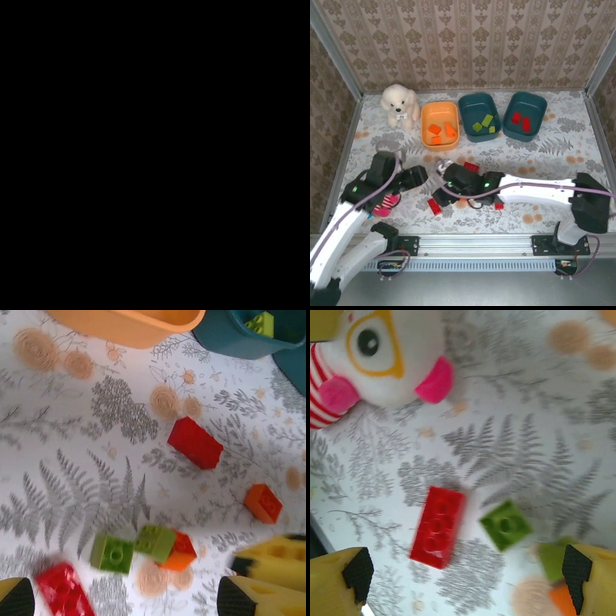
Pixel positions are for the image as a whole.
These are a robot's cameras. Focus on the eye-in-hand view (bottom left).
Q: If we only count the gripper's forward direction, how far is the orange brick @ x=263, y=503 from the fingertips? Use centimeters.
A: 25.1 cm
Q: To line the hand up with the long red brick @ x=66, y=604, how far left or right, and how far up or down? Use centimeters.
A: left: 4.6 cm; down: 11.9 cm
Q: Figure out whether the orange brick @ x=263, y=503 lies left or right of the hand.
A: right
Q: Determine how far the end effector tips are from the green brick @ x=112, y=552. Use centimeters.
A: 16.8 cm
